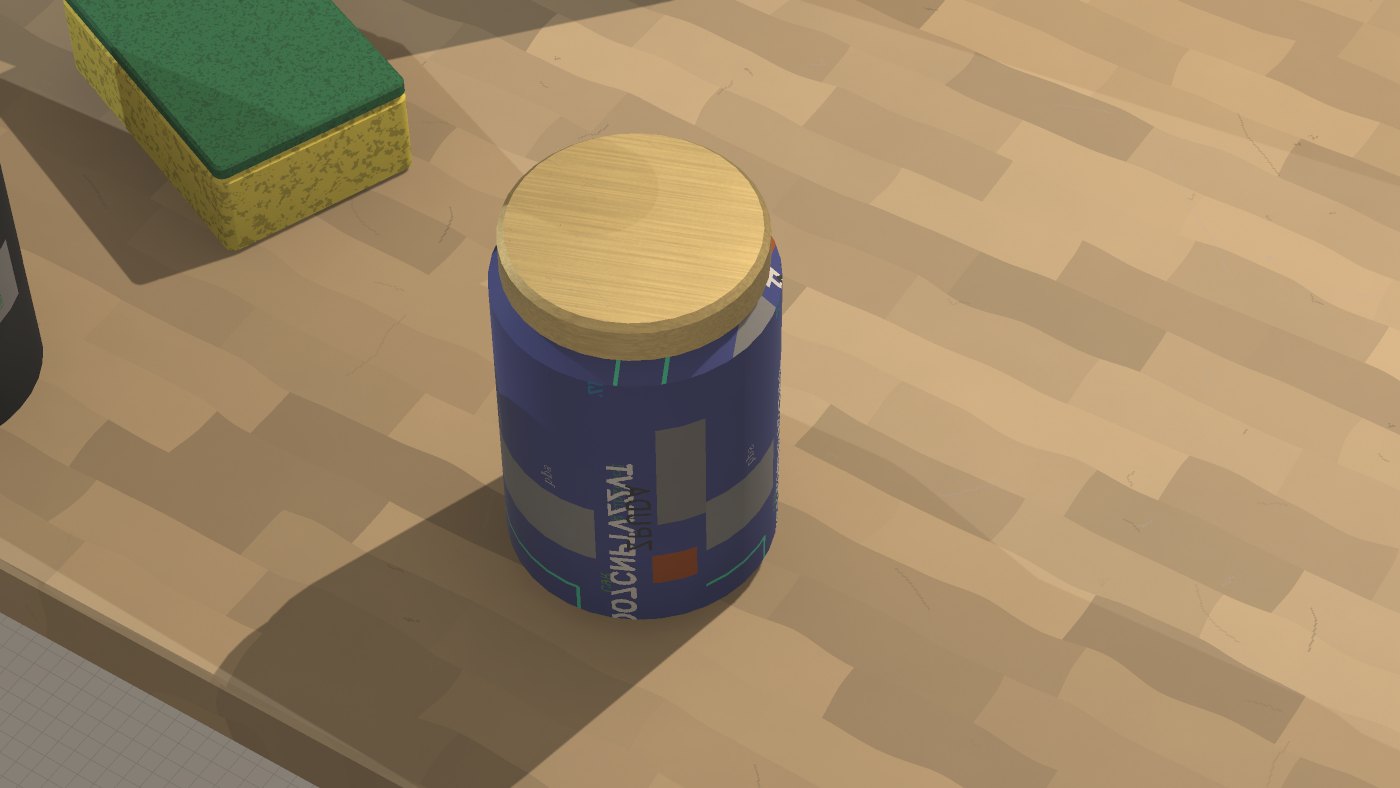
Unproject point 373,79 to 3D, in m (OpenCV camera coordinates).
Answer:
(-0.107, -0.103, 1.083)

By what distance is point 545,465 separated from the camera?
0.943 m

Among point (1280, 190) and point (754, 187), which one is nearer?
point (754, 187)

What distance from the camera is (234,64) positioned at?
42.84 inches

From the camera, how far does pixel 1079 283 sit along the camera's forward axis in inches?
42.43

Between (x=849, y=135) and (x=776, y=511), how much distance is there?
0.176 metres

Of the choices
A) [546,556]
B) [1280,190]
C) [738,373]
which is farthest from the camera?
[1280,190]

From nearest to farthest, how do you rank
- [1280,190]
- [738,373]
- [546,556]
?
[738,373]
[546,556]
[1280,190]

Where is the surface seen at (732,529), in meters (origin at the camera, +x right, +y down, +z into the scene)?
(0.009, 0.039, 0.967)

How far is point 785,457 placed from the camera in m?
1.031

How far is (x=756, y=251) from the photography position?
908mm

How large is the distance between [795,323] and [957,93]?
4.72 inches

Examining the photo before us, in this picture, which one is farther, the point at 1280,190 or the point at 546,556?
the point at 1280,190

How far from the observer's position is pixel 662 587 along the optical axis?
38.25 inches

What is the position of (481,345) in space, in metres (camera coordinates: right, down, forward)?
(-0.070, -0.016, 1.062)

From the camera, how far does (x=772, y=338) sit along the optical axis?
0.926m

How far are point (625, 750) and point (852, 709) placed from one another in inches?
2.66

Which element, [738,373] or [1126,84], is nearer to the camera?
[738,373]

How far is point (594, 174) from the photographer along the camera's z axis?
3.041 ft

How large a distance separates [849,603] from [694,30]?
0.254 meters

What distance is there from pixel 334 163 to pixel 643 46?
127 mm

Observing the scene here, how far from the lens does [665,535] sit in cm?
95.3

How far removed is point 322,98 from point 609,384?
221mm
